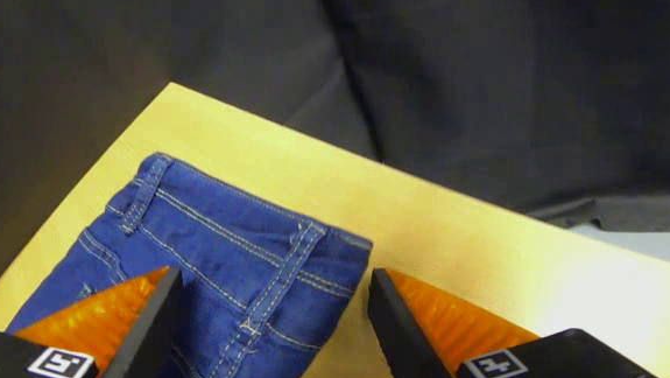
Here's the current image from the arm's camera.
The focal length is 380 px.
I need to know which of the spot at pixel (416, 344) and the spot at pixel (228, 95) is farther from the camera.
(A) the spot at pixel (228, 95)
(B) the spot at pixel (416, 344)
(A) the spot at pixel (228, 95)
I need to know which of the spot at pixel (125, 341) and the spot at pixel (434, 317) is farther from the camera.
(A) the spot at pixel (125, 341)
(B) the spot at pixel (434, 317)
(B) the spot at pixel (434, 317)
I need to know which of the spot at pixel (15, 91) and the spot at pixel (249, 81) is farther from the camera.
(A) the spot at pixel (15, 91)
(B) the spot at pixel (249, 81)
(B) the spot at pixel (249, 81)
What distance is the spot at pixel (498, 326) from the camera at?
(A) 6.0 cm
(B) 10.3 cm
(B) 10.3 cm
